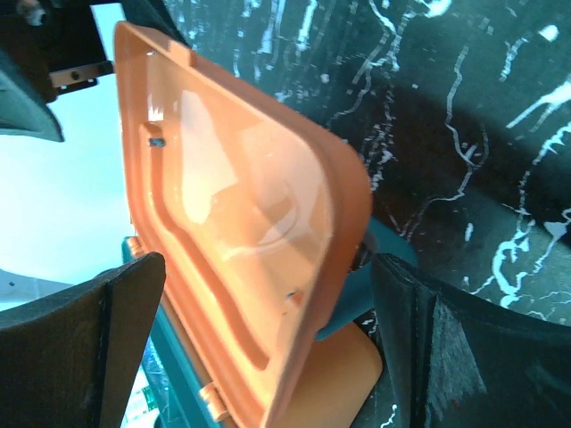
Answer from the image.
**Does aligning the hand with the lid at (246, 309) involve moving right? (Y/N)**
N.

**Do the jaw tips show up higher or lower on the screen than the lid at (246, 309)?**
Higher.

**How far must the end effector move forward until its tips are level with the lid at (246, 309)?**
0.9 cm.

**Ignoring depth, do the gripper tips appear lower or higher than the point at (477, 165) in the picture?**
Lower.

